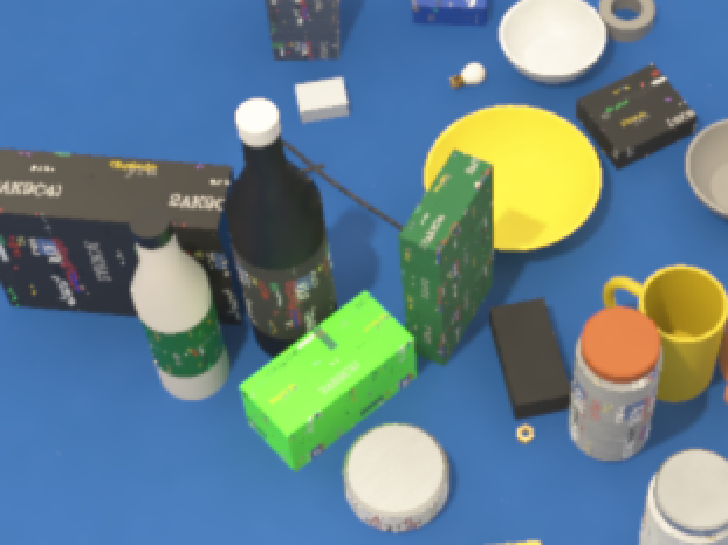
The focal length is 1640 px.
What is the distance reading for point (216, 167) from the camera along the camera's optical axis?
134.6 cm

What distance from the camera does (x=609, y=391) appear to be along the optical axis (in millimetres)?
1246

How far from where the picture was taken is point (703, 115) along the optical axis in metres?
1.54

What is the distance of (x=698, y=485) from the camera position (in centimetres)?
121.2

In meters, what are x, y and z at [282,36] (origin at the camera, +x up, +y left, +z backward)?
(0.226, 0.078, -1.569)

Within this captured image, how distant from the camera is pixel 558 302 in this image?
1437mm

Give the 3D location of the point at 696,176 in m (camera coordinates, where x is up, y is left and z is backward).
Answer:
(0.088, -0.303, -1.481)

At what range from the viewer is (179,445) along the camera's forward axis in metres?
1.39

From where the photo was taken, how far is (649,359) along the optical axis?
4.046 feet

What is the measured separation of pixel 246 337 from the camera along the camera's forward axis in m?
1.44

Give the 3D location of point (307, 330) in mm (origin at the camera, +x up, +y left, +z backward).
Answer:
(-49, 47, -1382)

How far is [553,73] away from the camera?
1.52 meters
